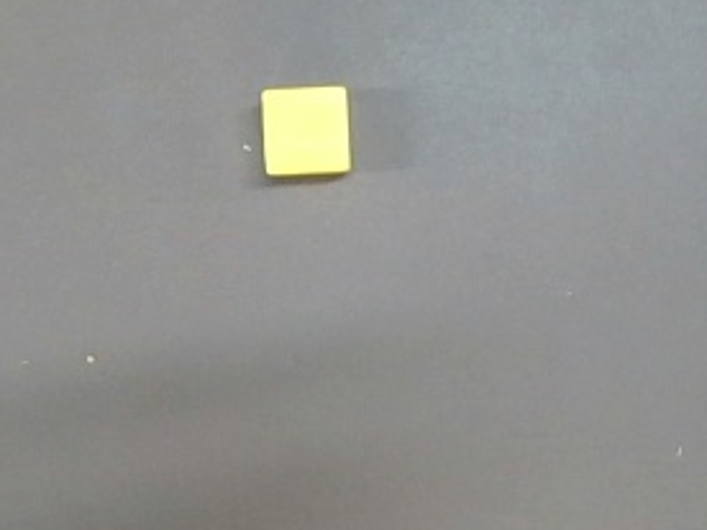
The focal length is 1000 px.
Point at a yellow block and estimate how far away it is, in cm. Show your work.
Pixel: (303, 121)
Edge pixels: (306, 88), (306, 175)
Span in pixels = 175 - 88 = 87 px
True span ~ 5.0 cm
Depth = focal length * true span / span in pixels = 1000 * 5.0 / 87 = 57.5 cm
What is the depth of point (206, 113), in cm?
62.4
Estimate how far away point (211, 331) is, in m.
0.65
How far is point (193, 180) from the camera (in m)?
0.63
